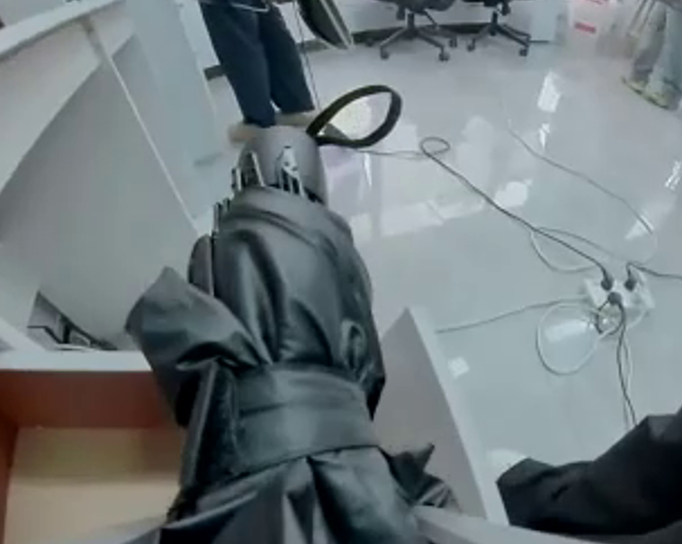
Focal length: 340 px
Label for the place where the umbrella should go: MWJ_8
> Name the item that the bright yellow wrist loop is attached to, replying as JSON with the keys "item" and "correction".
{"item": "folded umbrella", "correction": "The wrist loop is black, not bright yellow."}
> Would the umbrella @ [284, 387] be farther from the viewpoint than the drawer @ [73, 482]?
nope
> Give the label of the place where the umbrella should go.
MWJ_8
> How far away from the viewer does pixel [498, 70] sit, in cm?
227.6cm
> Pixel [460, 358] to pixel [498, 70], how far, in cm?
237.3cm
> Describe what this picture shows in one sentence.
A folded black umbrella with a wrist loop is seen close up in a room with white furniture, a shiny floor, cables, office chairs and people's legs in the background.
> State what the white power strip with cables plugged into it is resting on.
The shiny floor
